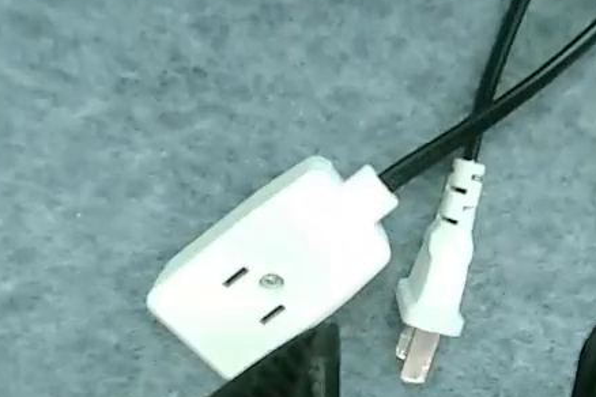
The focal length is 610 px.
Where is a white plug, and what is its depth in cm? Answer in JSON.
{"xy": [270, 272], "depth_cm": 13.7}
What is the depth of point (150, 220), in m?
0.151
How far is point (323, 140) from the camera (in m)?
0.148
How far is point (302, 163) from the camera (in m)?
0.145
